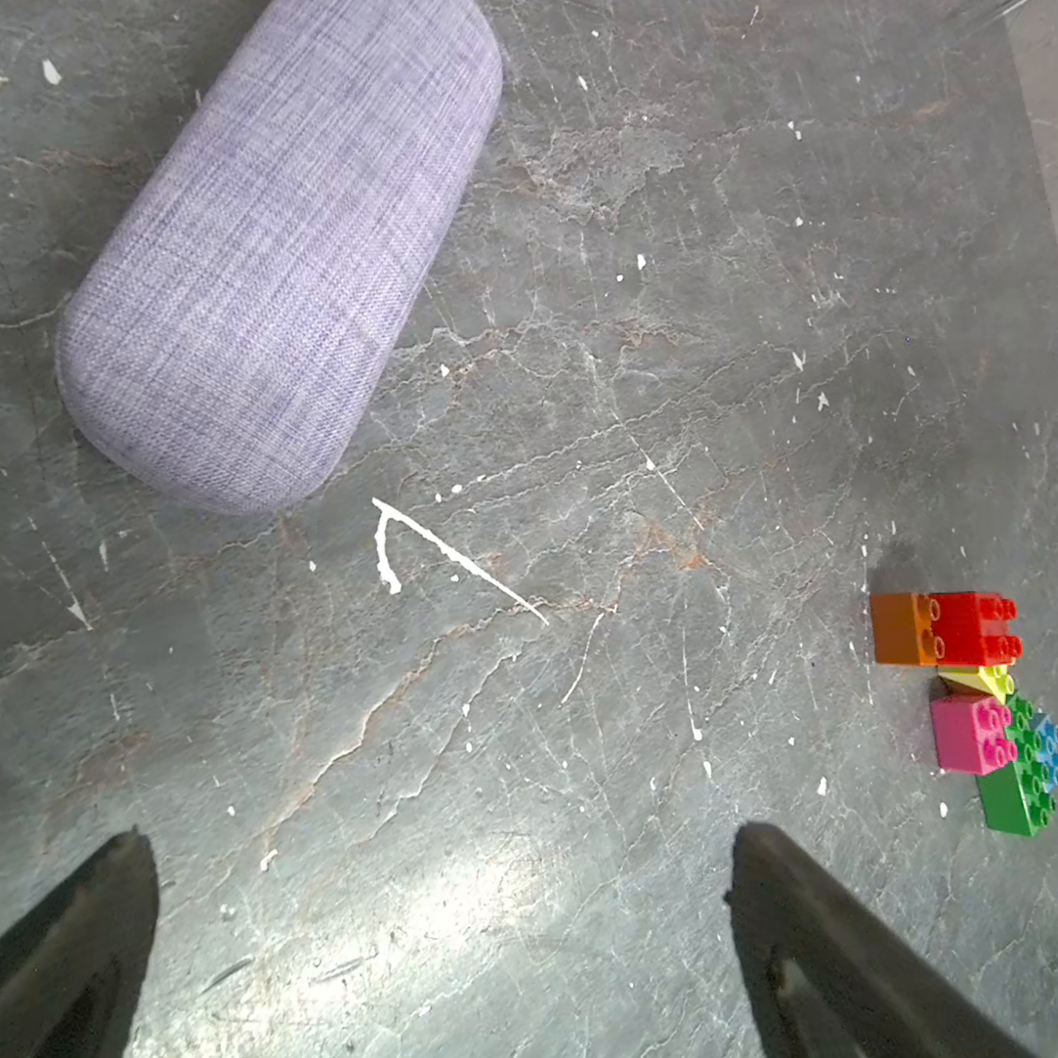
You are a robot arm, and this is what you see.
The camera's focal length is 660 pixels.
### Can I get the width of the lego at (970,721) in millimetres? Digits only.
36

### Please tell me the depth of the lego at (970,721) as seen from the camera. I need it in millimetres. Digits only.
325

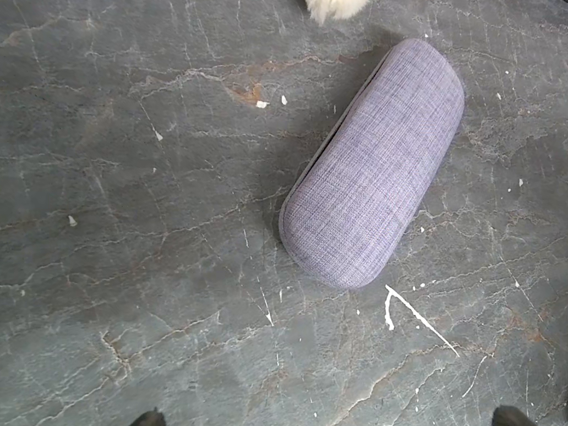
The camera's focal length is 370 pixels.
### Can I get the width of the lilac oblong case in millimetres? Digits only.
61

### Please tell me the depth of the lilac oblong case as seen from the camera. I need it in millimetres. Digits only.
185

